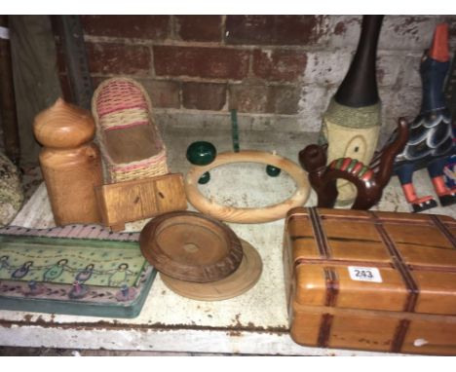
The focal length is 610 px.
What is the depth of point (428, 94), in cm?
114.2
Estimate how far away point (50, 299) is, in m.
0.960
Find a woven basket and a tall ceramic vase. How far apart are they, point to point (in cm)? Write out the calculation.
Woven basket: at (127, 119), depth ≈ 119.6 cm
Tall ceramic vase: at (355, 109), depth ≈ 108.9 cm
Difference in the image plane ≈ 42.2 cm
Depth difference = 119.6 - 108.9 = 10.7 cm
Total distance = √(difference in the image plane² + depth difference²) = √(42.2² + 10.7²) = 43.5 cm
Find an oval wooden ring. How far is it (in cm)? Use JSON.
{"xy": [247, 212], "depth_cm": 113.6}
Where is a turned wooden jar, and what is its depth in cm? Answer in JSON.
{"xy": [69, 162], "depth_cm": 103.0}
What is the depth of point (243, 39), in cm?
130.6
